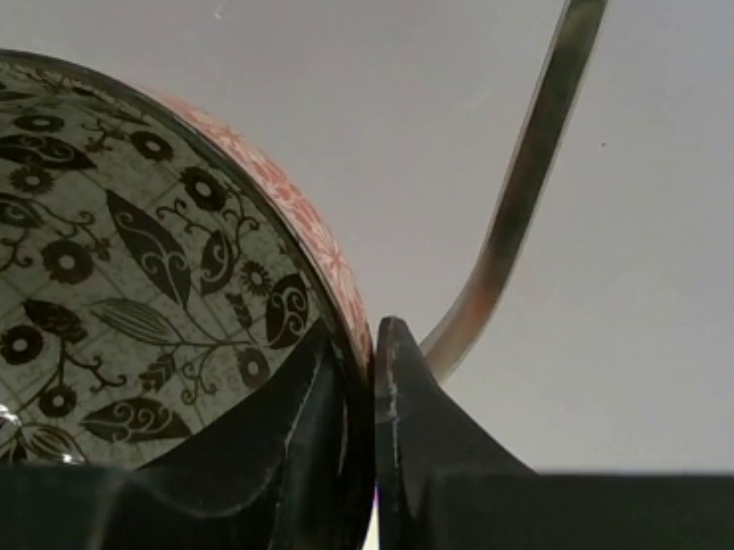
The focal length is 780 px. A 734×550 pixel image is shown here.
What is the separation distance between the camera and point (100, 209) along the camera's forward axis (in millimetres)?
167

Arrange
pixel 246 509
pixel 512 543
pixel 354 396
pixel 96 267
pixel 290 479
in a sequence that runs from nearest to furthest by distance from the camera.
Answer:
pixel 512 543 → pixel 246 509 → pixel 290 479 → pixel 354 396 → pixel 96 267

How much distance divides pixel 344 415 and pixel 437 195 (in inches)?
7.35

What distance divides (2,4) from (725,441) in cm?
36.0

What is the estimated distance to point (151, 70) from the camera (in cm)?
27.8

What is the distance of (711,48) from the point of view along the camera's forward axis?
0.266 m

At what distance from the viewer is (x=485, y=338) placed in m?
0.334

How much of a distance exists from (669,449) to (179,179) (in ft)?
0.992

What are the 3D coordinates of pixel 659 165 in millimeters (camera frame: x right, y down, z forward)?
(112, -42, 291)

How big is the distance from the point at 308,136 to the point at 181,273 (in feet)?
0.432

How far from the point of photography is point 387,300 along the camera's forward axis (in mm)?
324

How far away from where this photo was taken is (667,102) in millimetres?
277

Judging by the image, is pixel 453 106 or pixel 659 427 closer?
pixel 453 106

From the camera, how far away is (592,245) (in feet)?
1.019

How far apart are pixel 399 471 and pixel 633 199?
0.247 m

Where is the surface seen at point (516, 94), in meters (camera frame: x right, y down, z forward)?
(0.054, -0.066, 0.279)

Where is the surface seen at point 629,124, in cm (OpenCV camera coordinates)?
(9.7, -5.6, 28.2)

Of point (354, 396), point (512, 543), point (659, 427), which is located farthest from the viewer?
point (659, 427)

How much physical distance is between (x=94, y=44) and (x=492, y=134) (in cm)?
14.6

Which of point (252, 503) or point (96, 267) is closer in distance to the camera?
point (252, 503)

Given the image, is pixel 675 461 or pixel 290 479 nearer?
pixel 290 479

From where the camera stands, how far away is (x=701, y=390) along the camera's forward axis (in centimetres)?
35.3

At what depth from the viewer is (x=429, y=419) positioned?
0.095m
